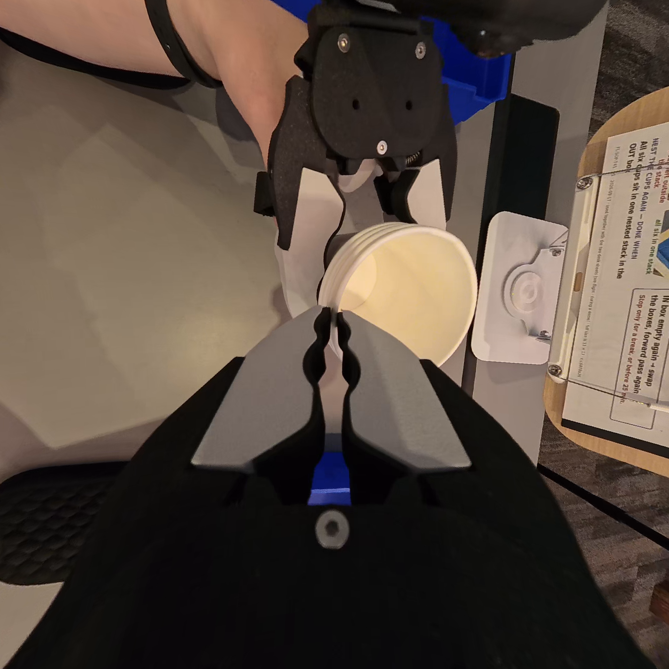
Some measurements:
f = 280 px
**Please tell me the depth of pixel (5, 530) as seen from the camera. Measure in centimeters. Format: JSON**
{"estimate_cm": 28.8}

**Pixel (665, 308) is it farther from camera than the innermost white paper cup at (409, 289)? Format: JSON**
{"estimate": true}

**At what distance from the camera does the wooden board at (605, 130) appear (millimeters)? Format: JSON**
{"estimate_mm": 280}

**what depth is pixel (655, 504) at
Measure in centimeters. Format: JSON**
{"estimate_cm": 179.7}

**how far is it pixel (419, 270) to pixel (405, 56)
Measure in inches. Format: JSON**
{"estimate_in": 4.0}

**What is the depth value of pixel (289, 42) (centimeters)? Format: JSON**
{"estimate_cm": 14.6}

